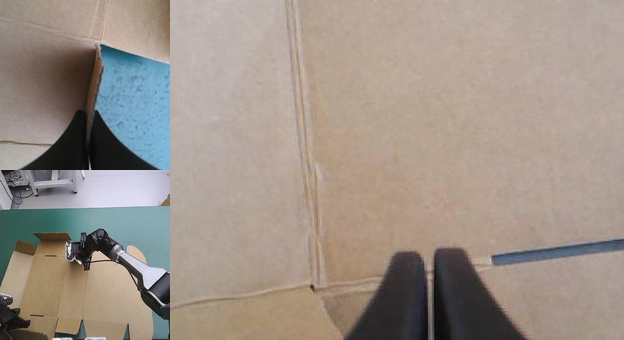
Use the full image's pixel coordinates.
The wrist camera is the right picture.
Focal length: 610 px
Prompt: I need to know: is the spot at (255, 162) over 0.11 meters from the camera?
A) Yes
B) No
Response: A

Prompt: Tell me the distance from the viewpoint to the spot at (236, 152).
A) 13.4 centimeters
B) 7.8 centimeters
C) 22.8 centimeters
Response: C

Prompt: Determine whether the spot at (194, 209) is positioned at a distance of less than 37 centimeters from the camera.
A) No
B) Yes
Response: B

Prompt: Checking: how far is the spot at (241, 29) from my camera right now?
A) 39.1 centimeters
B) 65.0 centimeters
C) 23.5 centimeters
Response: C

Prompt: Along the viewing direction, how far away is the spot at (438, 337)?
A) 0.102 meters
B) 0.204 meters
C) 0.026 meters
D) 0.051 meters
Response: A

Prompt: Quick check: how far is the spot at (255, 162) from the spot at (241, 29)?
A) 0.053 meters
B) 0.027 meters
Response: A

